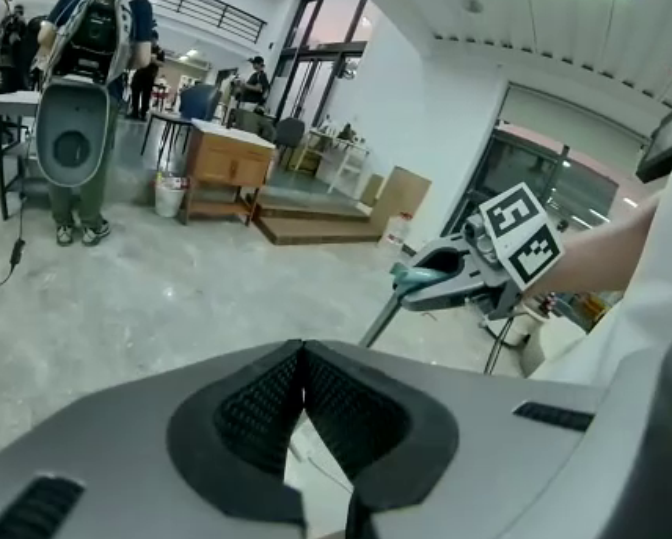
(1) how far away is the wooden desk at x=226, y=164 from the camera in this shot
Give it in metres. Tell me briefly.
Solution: Maybe 1.56m.
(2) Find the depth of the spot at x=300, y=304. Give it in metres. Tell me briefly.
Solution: The spot at x=300, y=304 sits about 1.57m away.
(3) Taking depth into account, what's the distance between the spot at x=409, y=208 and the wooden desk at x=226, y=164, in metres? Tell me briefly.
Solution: Just about 2.54m.
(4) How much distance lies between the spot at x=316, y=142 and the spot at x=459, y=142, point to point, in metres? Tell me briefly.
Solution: About 2.17m.
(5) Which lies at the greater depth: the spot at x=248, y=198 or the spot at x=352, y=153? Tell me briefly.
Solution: Looks like the spot at x=352, y=153.
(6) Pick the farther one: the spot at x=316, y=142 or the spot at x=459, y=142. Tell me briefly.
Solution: It would be the spot at x=316, y=142.
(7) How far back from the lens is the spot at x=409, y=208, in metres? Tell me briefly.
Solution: It's roughly 3.29m from the lens.
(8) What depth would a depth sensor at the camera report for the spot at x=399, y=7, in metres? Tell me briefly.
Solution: Around 1.99m.
